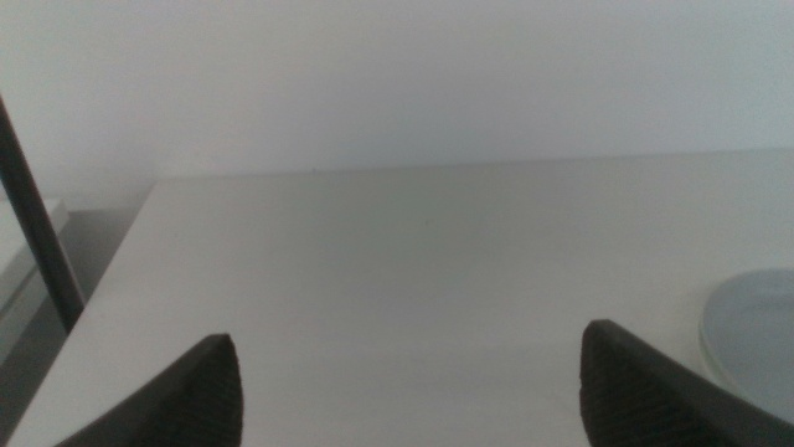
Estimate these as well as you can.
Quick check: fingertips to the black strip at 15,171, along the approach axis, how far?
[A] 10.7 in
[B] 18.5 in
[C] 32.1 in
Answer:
A
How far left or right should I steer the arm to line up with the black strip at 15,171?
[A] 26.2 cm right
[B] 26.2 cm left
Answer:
B
